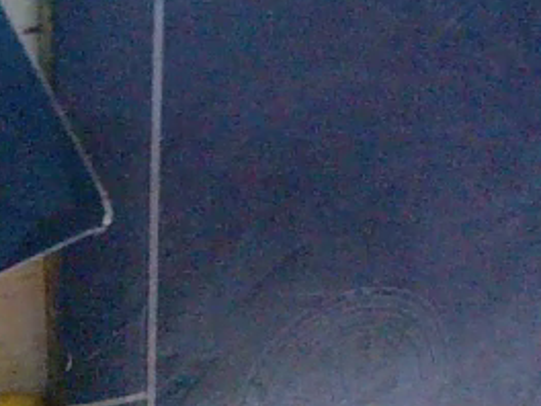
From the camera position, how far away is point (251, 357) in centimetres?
9.4

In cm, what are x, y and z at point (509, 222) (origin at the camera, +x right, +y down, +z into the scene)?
(3.1, 0.2, 10.2)

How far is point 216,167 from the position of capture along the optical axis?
0.082 m

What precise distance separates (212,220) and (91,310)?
1.5 centimetres

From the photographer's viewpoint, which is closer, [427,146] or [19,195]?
[19,195]

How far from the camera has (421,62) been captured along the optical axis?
0.285 ft

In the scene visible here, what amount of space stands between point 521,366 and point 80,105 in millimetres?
74

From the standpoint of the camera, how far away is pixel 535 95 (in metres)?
0.095

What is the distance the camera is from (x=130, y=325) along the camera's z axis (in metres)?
0.085

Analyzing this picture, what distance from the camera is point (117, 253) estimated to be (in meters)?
0.081

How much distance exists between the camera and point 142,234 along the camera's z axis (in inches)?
3.22

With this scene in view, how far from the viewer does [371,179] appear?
0.297 ft

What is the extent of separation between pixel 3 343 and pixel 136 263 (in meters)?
0.018

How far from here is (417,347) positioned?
0.104 m

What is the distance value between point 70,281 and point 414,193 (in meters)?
0.040

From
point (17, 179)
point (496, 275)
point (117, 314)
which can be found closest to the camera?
point (17, 179)

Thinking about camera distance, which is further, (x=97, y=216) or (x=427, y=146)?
(x=427, y=146)

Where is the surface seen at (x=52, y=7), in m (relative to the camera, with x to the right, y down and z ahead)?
(-0.019, -0.017, 0.070)

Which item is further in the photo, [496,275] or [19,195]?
[496,275]

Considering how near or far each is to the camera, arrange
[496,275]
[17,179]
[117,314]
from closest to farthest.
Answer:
[17,179], [117,314], [496,275]

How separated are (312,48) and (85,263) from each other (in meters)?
0.031

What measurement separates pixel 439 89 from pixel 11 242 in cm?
4.9

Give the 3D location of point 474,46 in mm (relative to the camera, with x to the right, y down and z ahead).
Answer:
(23, -18, 89)
